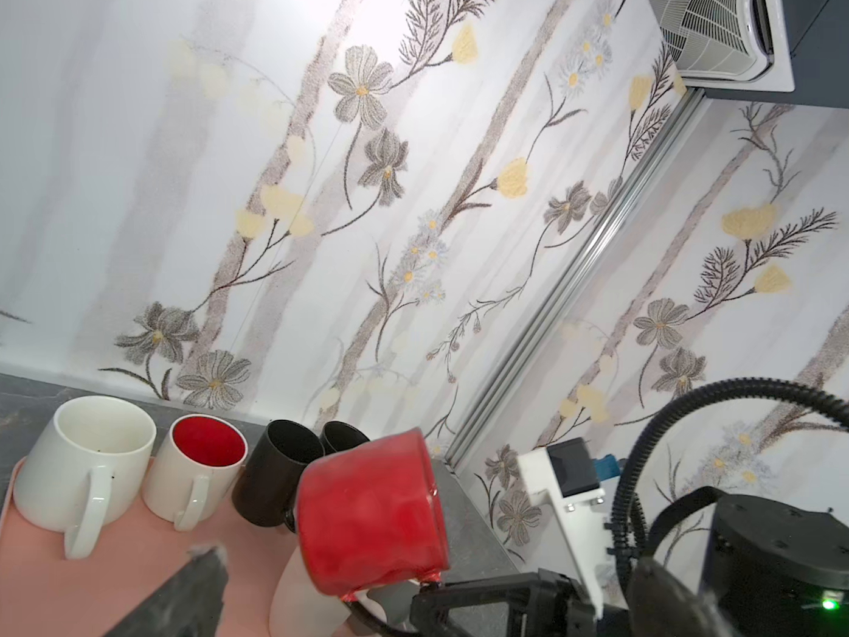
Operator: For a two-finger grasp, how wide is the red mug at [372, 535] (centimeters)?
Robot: 9.4 centimeters
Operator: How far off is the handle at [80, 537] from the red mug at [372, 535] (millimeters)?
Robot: 263 millimeters
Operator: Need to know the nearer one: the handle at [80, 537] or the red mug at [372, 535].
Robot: the red mug
